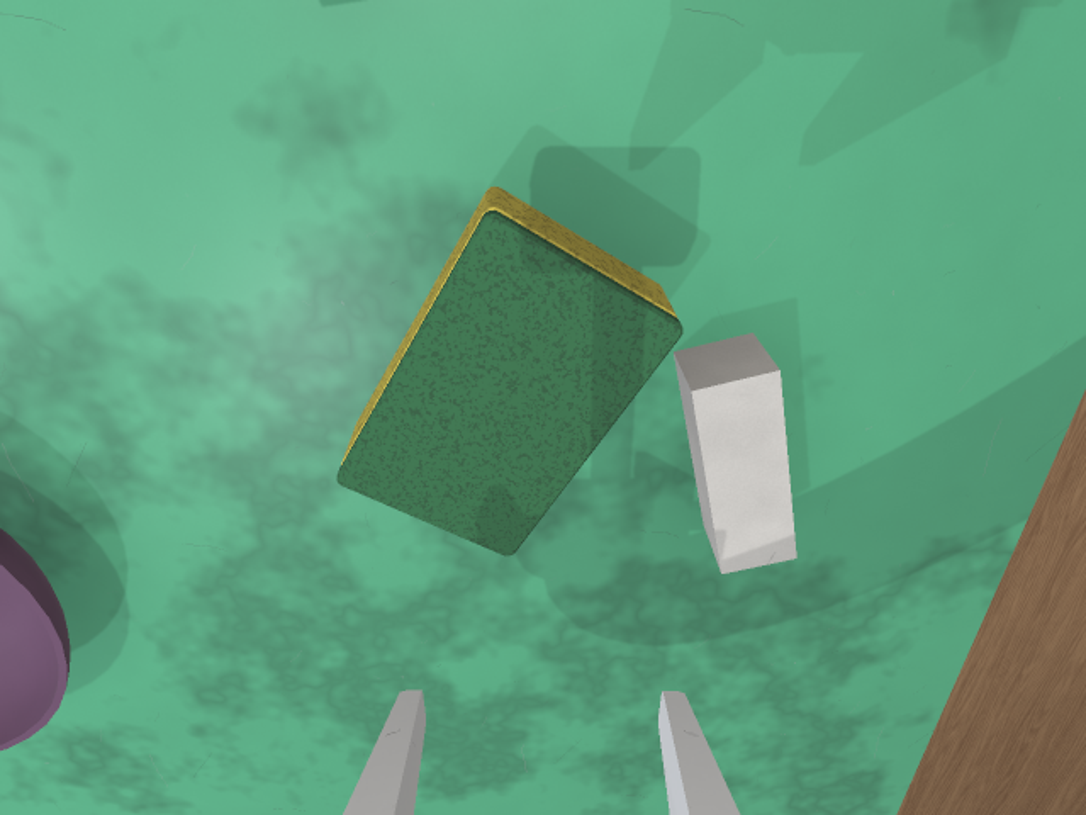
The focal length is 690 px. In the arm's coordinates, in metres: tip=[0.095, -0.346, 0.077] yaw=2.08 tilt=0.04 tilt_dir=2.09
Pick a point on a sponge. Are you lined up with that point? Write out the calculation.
Sponge: pixel (508, 377)
Where the gripper would land: (529, 409)
Offset right in the picture ~ -0.006 m
Offset up in the picture ~ 0.011 m
Picture right, in the arm's axes = (cos(yaw), sin(yaw)) = (cos(2.08), sin(2.08)) = (-0.487, 0.873)
Picture up, in the arm's axes = (-sin(yaw), cos(yaw)) = (-0.873, -0.487)
Move = offset right * picture right + offset up * picture up = -0.006 * (-0.487, 0.873) + 0.011 * (-0.873, -0.487) = (-0.007, -0.011) m
New position = tip + move = (0.095, -0.346) + (-0.007, -0.011) = (0.088, -0.357) m
Length of the move = sqrt((-0.007)**2 + (-0.011)**2) = 0.013 m
Lined up (within 0.02 m)? 0.013 < 0.02, so yes
